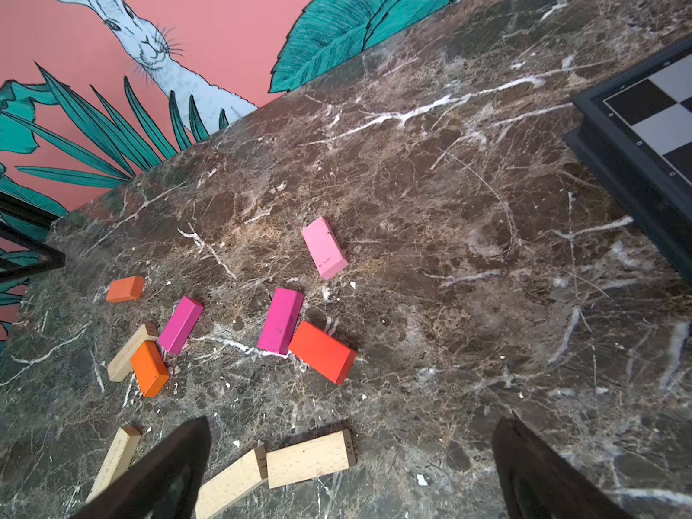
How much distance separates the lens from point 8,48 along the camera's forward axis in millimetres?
427

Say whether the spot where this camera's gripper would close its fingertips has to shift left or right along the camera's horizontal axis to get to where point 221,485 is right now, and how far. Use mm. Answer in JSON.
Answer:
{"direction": "left", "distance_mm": 112}

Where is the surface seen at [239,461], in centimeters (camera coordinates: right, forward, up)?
(-9.5, 25.6, -16.9)

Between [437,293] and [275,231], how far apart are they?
0.209 m

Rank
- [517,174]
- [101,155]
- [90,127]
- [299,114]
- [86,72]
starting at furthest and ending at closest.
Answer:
[101,155], [90,127], [86,72], [299,114], [517,174]

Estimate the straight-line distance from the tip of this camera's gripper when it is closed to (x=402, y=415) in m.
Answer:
0.154

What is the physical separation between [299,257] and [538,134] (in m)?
0.260

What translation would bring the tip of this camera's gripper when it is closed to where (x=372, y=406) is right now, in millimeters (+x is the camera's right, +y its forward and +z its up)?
(21, 145, -61)

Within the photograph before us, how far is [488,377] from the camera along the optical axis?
0.697ft

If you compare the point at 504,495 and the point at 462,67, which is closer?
the point at 504,495

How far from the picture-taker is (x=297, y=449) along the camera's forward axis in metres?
0.237

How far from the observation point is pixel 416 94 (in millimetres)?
346

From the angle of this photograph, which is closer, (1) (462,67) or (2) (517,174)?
(2) (517,174)

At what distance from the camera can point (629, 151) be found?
0.192 metres

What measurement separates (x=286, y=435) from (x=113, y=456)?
0.732 ft

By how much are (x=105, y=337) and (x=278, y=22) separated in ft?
1.637

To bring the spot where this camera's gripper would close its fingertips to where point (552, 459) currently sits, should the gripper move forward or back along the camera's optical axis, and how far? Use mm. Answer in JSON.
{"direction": "back", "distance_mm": 22}

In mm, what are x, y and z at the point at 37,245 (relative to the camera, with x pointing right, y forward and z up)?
(-325, 309, 13)

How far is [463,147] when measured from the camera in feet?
0.962

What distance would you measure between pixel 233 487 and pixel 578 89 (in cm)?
45.1

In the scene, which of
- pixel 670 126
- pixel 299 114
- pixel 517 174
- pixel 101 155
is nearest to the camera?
pixel 670 126

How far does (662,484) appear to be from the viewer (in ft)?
0.520

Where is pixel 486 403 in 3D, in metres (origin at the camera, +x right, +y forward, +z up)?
(0.102, 0.207, -0.097)

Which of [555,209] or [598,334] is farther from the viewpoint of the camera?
[555,209]

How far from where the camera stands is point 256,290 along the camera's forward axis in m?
0.342

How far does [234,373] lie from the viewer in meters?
0.312

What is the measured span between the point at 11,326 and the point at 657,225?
3.185 ft
